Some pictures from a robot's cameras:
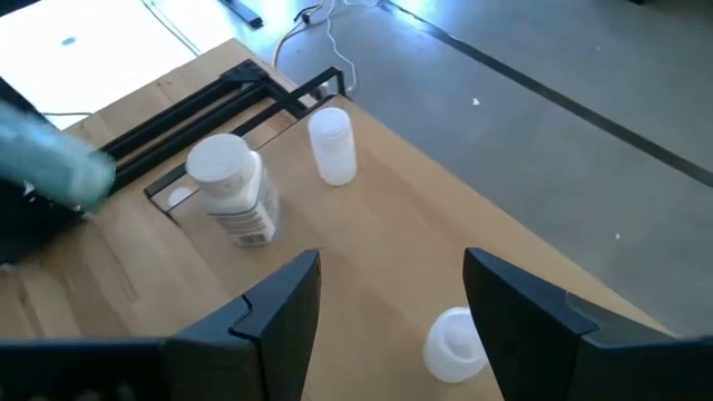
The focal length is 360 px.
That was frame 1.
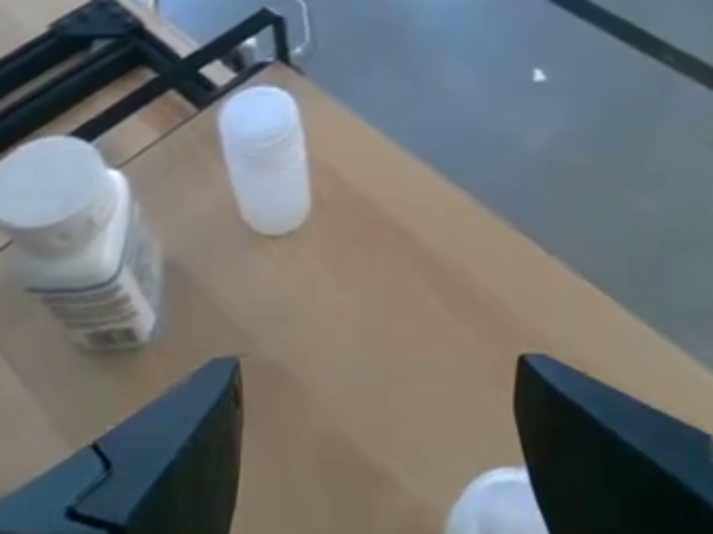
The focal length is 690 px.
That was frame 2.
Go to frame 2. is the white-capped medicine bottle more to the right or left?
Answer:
Left
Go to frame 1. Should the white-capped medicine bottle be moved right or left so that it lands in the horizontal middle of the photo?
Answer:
Right
